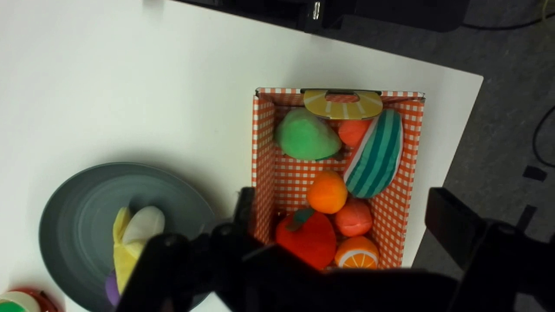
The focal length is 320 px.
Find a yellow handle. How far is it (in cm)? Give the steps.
Position in the image: (342, 112)
Edge pixels: (304, 103), (382, 106)
Apparent size = sqrt((382 - 304)^2 + (106 - 103)^2) = 78 px
True size: about 7.8 cm
Distance from the camera = focal length * true size / apparent size = 320 * 7.8 / 78 = 32.0 cm
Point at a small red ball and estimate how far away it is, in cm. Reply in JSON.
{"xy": [353, 131], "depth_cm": 38.6}
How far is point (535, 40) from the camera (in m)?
1.118
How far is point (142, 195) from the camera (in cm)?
45.7
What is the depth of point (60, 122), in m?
0.432
